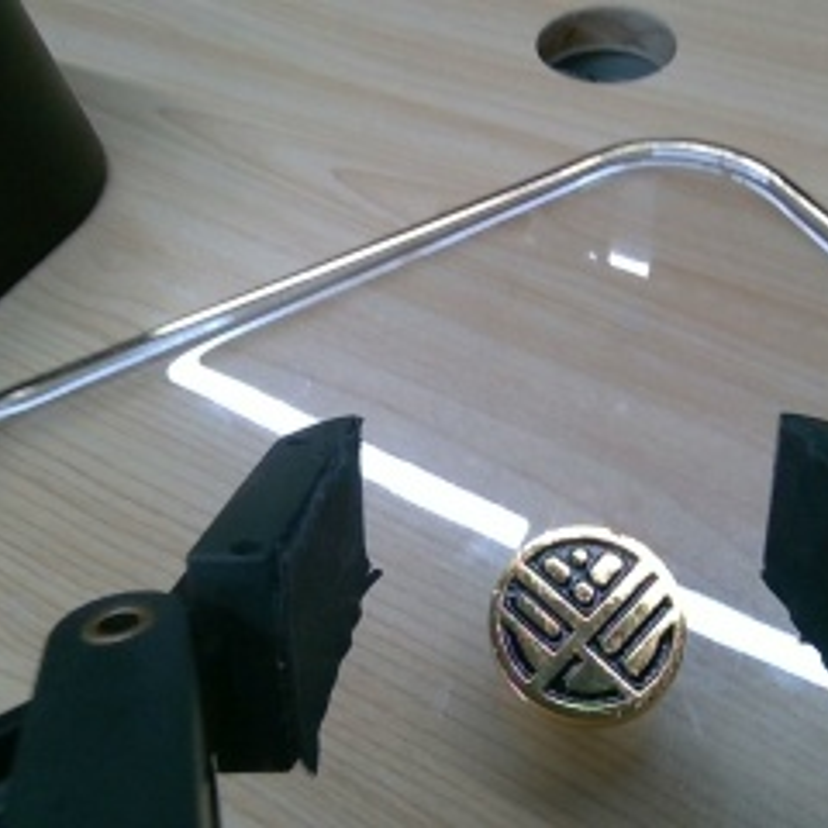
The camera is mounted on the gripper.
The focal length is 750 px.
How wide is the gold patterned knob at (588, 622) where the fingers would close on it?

33 millimeters

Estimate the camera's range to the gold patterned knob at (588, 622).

126 millimeters

